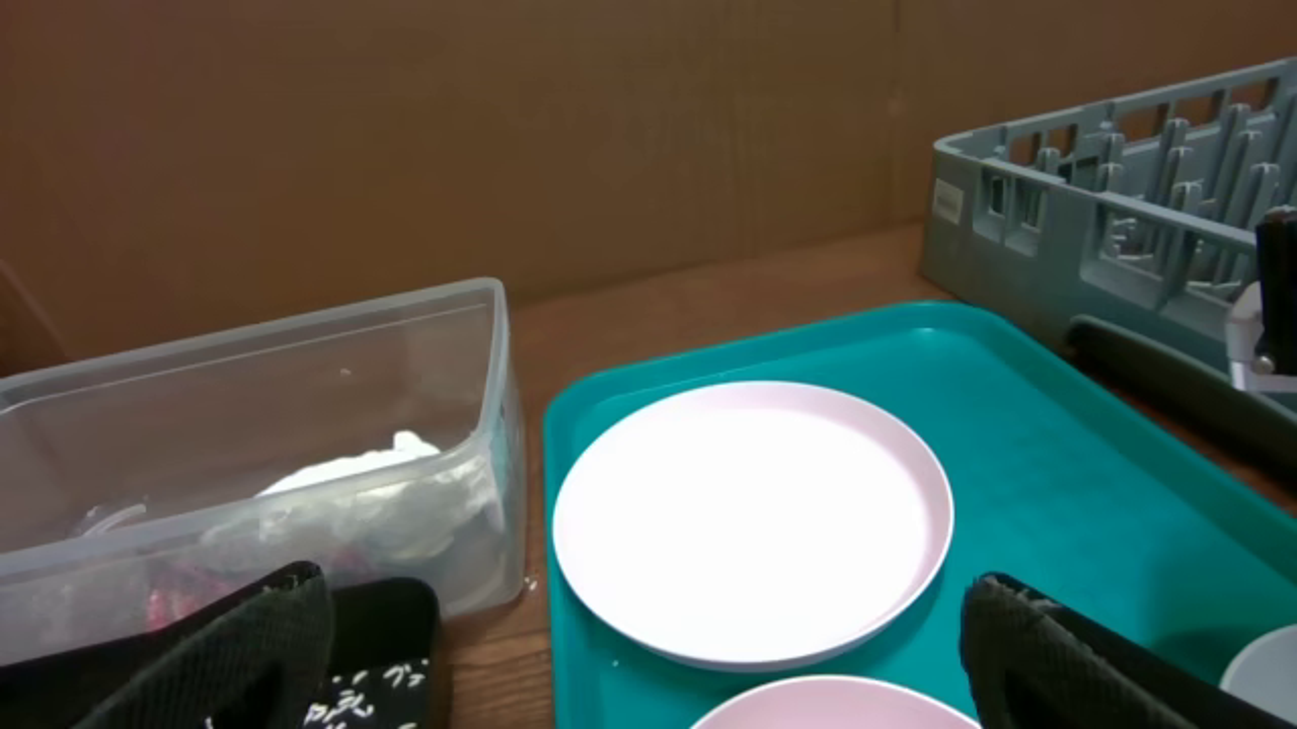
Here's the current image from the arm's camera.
- teleop here, will the large plate located at (750, 515) fit between the pads at 8.1 centimeters open? Reply YES or NO.
- NO.
- Give me the range from the camera to the large plate located at (750, 515). [centimetres] Reply in plain English.
- The scene depth at the large plate located at (750, 515) is 32.8 centimeters.
